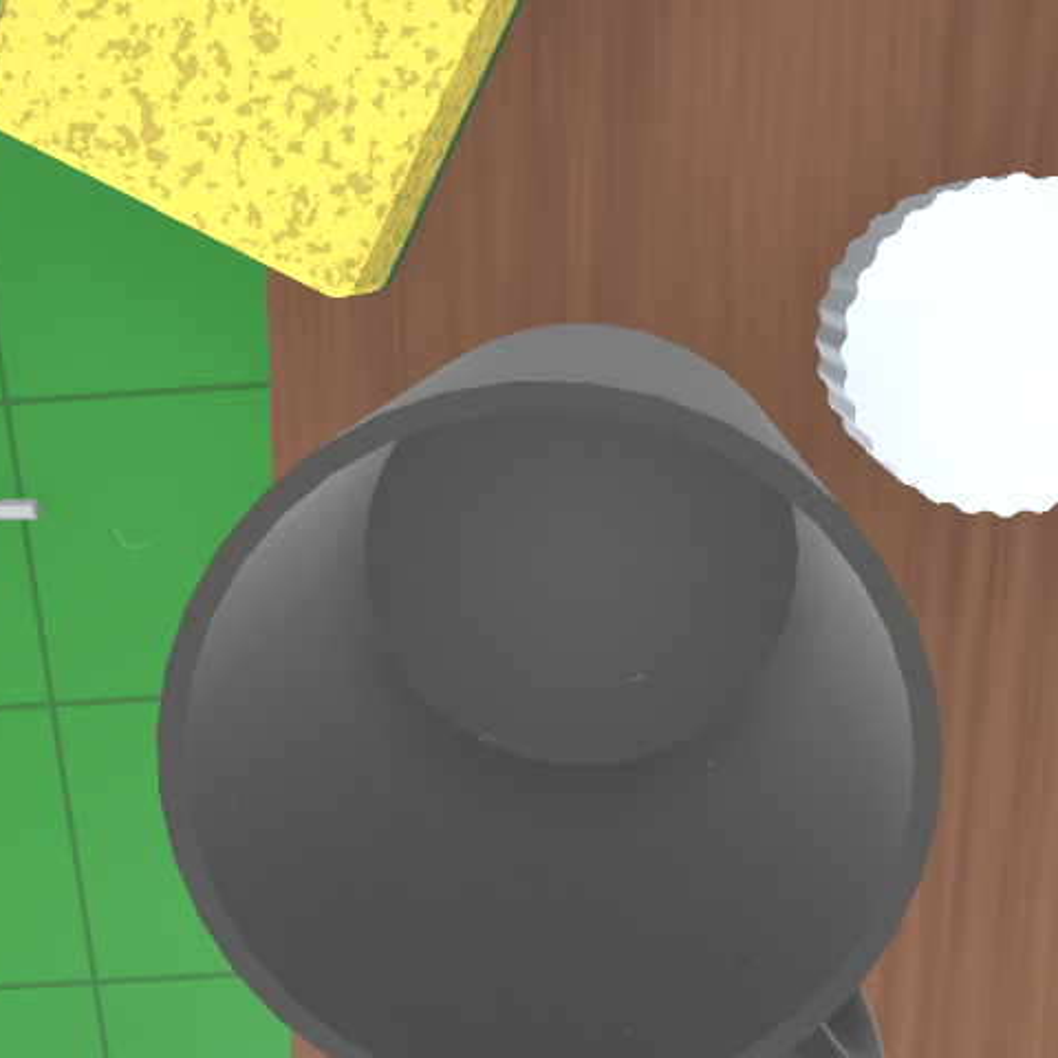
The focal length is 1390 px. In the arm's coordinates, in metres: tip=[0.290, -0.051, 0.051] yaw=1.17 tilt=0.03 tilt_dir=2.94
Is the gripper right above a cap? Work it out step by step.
Cap: pixel (1001, 342)
Where the gripper would land: (629, 590)
Offset right in the picture ≈ 0.058 m
Offset up in the picture ≈ 0.045 m
Picture right, in the arm's axes = (cos(yaw), sin(yaw)) = (cos(1.17), sin(1.17)) = (0.390, 0.921)
Picture up, in the arm's axes = (-sin(yaw), cos(yaw)) = (-0.921, 0.390)
Move = offset right × picture right + offset up × picture up = 0.058 × (0.390, 0.921) + 0.045 × (-0.921, 0.390) = (-0.019, 0.071) m
Target = tip + move = (0.290, -0.051) + (-0.019, 0.071) = (0.271, 0.020) m
Length of the move = √((-0.019)² + 0.071²) = 0.073 m
Lined up (within 0.02 m)? 0.073 ≥ 0.02, so no
